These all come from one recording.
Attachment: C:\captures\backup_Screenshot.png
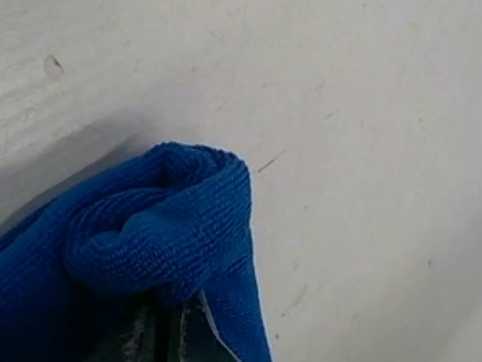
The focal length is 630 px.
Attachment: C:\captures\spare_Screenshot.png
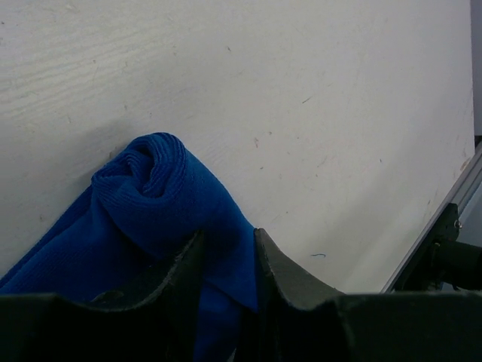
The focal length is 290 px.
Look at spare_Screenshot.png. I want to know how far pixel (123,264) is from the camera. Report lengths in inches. Approximately 5.9 in.
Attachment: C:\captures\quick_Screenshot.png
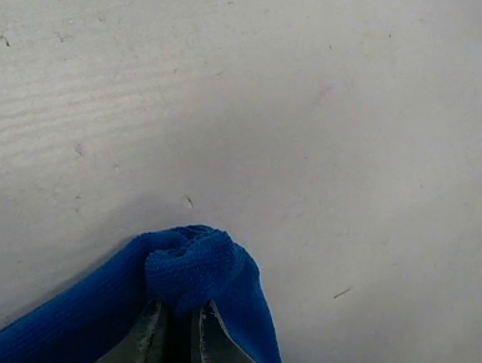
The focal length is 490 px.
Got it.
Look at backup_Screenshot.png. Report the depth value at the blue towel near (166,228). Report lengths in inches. 5.2 in.
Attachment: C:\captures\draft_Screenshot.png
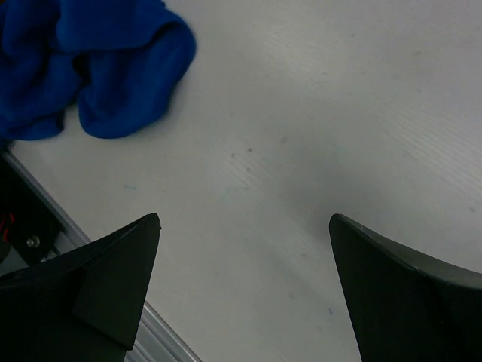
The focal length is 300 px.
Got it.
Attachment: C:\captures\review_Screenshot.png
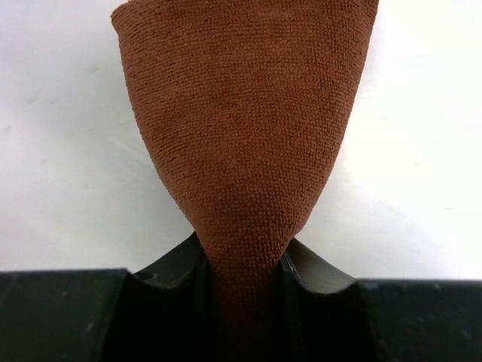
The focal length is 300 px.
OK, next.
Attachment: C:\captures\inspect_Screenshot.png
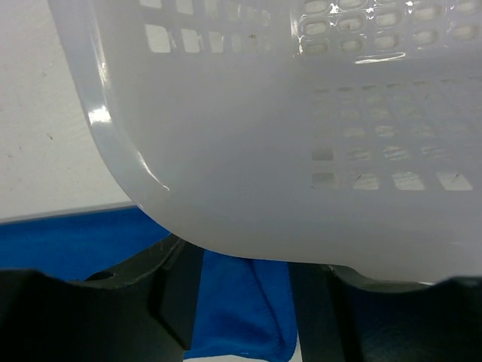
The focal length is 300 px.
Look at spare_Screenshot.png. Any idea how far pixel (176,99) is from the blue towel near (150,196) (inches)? It comes to 2.7 in.
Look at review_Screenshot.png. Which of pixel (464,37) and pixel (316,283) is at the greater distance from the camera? It's pixel (464,37).
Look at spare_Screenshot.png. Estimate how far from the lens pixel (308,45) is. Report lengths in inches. Its depth is about 9.3 in.
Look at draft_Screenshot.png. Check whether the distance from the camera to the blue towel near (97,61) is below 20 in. Yes.
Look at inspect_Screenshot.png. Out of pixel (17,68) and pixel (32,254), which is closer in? The closer one is pixel (17,68).
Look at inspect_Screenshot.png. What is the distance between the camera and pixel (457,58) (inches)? Estimated at 5.3 in.
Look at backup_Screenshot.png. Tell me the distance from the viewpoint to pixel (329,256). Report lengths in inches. 9.4 in, roughly.
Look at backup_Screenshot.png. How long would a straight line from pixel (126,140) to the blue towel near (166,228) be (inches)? They're about 1.4 in apart.
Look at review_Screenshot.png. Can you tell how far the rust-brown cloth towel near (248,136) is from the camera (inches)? The rust-brown cloth towel near (248,136) sits about 3.8 in away.
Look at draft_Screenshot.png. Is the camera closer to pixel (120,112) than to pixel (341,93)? No.
